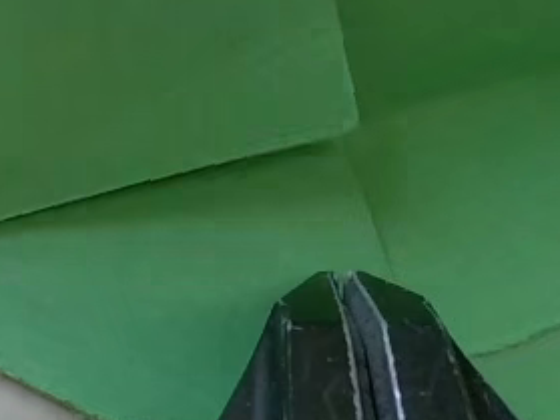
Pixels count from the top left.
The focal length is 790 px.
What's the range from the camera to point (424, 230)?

Around 0.108 metres

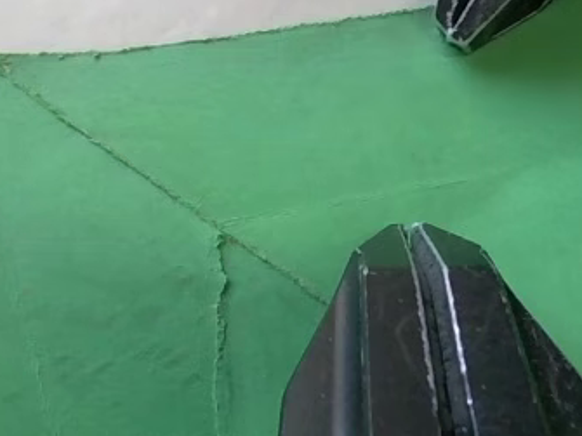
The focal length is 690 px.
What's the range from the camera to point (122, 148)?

Around 0.106 metres

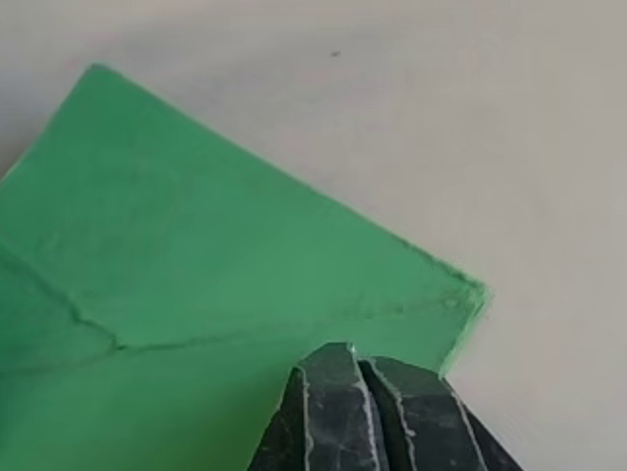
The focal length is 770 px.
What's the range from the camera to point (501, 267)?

Around 0.124 metres

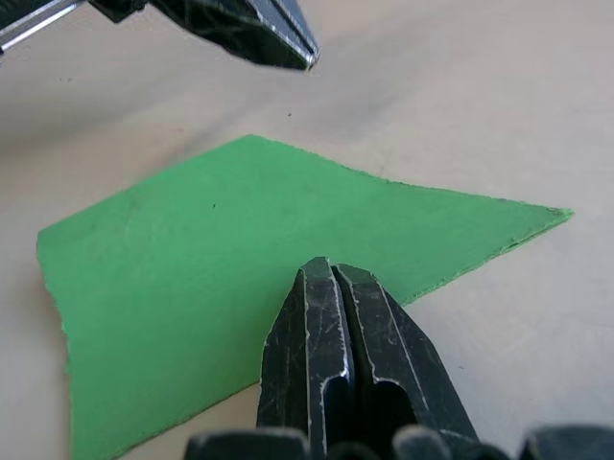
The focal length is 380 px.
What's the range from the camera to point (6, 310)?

Around 0.123 metres

